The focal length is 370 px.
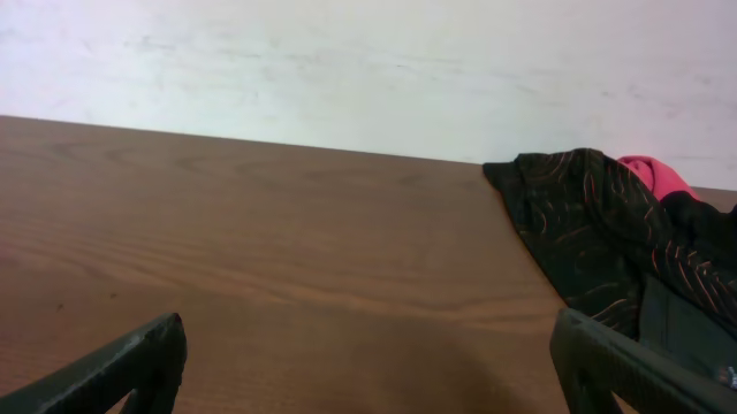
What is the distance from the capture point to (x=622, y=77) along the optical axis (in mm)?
510

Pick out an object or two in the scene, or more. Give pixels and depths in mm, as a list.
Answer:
- jersey (587, 230): 424 mm

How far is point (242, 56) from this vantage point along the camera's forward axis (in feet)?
1.84

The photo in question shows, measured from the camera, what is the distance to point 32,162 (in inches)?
20.10

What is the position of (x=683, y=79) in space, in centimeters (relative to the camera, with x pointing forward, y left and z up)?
(50.3, -43.2, 17.1)

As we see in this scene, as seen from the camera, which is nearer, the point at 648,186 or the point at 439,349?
the point at 439,349

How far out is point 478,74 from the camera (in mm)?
531

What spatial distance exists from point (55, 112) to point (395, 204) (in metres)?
0.63

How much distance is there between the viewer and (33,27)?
58.2cm

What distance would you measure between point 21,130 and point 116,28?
0.24 m

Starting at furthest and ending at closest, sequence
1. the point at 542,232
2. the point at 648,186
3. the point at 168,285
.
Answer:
the point at 648,186 → the point at 542,232 → the point at 168,285

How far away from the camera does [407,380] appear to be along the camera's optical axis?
0.881ft

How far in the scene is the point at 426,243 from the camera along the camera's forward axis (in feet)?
1.35

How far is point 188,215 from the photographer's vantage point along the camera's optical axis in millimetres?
427

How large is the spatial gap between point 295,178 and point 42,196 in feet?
0.98

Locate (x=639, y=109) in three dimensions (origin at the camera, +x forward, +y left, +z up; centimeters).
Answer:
(52.7, -39.1, 13.6)

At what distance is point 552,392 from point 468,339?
68 mm

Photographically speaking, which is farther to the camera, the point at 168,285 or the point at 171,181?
the point at 171,181
